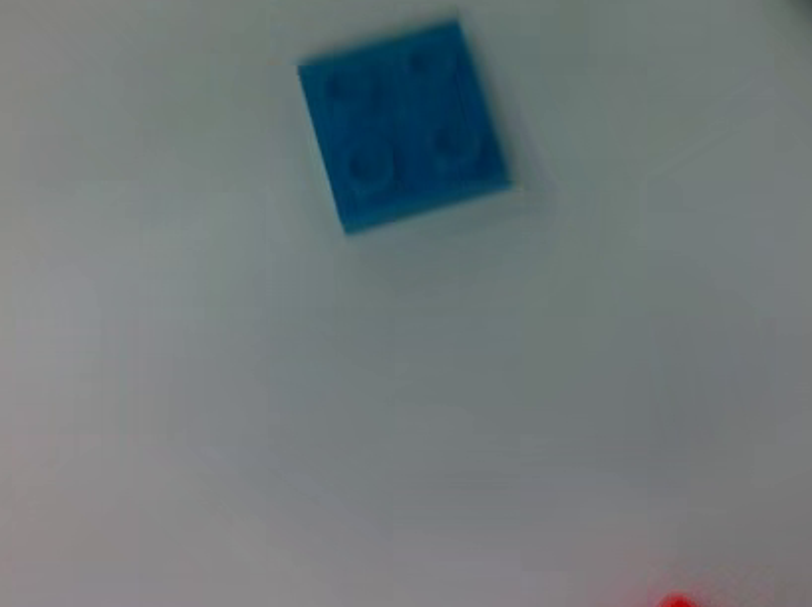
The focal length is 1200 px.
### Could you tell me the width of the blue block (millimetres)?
31

